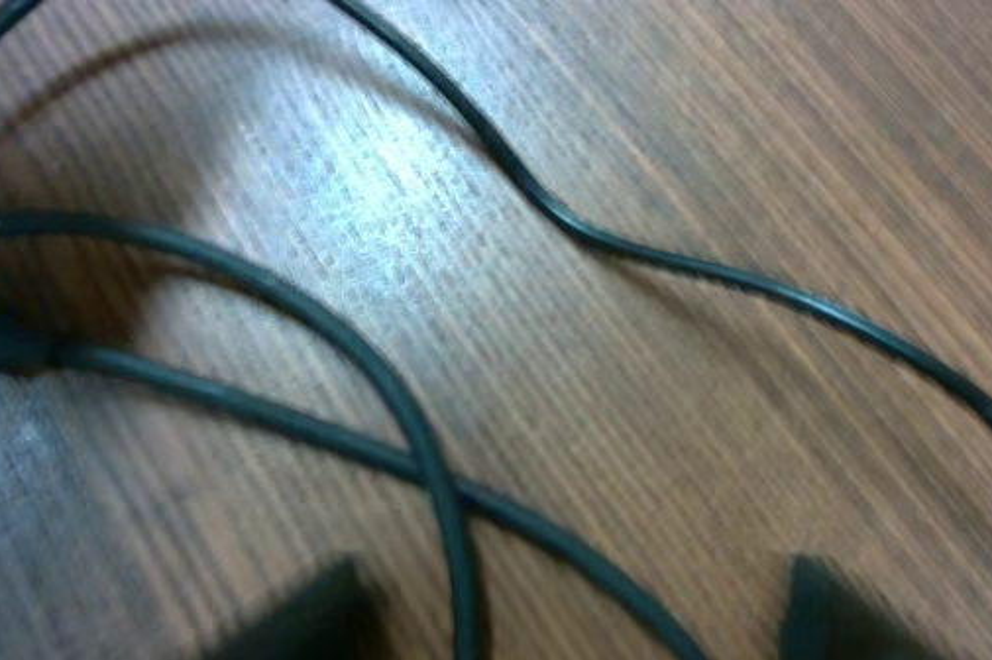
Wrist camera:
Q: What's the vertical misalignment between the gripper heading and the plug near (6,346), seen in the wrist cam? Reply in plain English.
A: The up/down move of the end effector in its own frame that lines it up with the plug near (6,346) is 2.9 centimeters up.
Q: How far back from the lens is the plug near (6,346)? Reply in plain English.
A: The camera is separated from the plug near (6,346) by 10.3 centimeters.
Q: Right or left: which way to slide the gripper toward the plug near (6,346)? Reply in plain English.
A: The plug near (6,346) lies to the gripper's left.
